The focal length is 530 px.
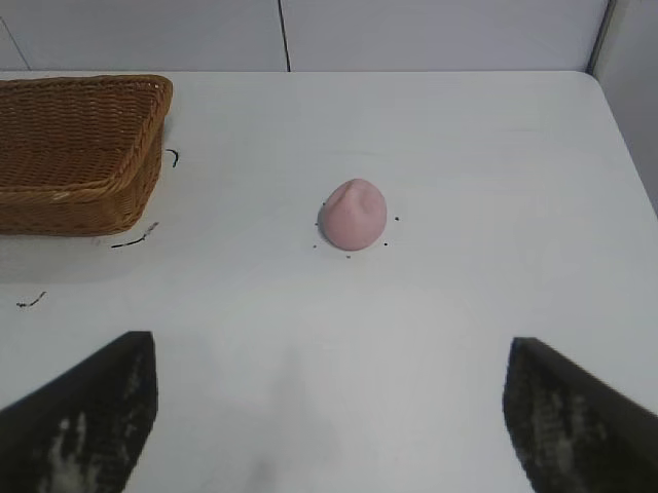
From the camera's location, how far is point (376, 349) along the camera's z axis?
0.405m

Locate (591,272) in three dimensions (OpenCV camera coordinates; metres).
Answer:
(0.219, 0.032, 0.449)

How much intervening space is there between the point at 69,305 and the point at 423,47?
0.503 meters

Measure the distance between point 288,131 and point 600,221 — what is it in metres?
0.340

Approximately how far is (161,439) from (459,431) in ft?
0.664

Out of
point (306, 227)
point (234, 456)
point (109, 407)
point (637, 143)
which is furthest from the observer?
point (637, 143)

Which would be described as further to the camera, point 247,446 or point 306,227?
point 306,227

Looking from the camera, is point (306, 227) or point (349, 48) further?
point (349, 48)

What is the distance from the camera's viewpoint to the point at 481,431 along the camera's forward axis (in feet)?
1.174

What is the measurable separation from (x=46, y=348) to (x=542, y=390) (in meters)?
0.417

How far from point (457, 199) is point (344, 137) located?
0.156 meters

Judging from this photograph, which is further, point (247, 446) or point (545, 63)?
point (545, 63)

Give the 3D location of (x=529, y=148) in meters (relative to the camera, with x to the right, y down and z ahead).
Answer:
(0.213, -0.094, 0.571)

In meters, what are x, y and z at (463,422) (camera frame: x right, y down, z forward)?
(0.089, 0.128, 0.362)

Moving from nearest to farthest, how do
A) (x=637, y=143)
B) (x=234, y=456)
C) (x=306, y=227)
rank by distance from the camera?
(x=234, y=456)
(x=306, y=227)
(x=637, y=143)

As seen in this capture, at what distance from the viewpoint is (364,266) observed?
0.464 metres

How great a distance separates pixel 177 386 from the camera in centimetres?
39.1

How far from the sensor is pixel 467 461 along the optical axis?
34.5 centimetres

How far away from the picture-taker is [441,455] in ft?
1.141

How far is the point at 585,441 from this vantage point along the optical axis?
0.294ft

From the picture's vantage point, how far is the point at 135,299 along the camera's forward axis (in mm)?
451

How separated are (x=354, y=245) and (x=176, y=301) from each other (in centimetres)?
16.0

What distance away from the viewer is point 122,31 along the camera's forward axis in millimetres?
688
